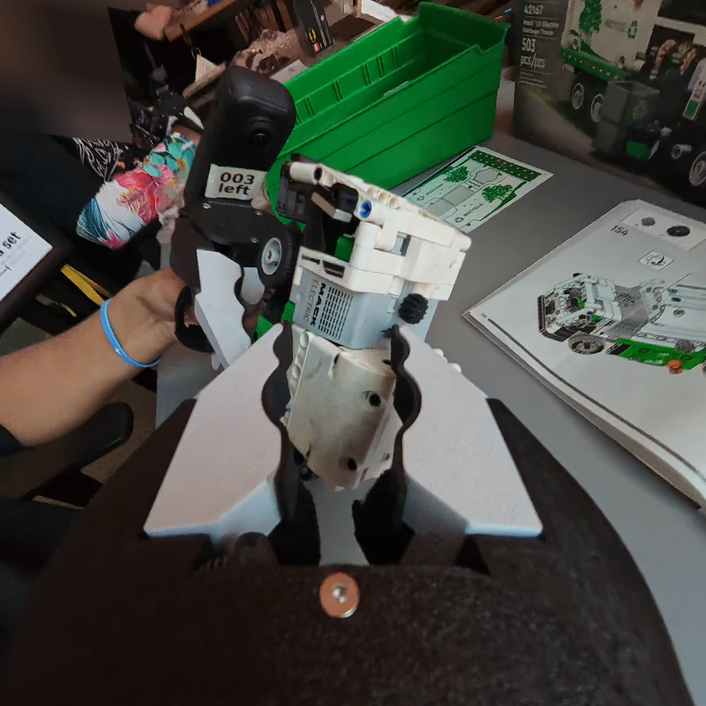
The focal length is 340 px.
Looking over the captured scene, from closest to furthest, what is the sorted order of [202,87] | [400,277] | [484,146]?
[400,277] → [484,146] → [202,87]

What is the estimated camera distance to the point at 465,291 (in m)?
0.31

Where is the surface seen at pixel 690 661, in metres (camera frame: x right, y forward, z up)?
(0.156, 0.156, -0.144)

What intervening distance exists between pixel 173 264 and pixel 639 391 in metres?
0.29

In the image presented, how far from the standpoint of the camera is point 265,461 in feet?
0.24

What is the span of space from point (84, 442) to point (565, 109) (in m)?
0.68

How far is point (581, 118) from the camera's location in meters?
0.33

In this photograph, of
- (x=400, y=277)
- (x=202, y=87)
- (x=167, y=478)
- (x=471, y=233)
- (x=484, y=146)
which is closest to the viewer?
(x=167, y=478)

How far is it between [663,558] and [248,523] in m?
0.23

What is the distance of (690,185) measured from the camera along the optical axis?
0.28 meters

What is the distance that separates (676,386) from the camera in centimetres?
20.6

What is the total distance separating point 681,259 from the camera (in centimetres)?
25.9

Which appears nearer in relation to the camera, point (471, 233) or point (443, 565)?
point (443, 565)

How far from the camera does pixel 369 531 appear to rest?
22.6cm

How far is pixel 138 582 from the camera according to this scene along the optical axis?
0.05 metres

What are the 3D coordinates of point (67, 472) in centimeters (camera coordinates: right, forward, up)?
(-37.4, 42.6, -15.7)

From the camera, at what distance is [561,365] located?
9.62 inches

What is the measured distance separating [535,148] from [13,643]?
0.51m

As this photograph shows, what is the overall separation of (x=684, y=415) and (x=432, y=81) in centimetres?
36.7

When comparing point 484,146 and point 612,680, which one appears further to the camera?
point 484,146

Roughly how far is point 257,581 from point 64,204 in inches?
40.70

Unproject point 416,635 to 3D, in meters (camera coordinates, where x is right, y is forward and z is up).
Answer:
(0.008, 0.045, -0.038)

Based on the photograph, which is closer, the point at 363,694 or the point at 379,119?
the point at 363,694
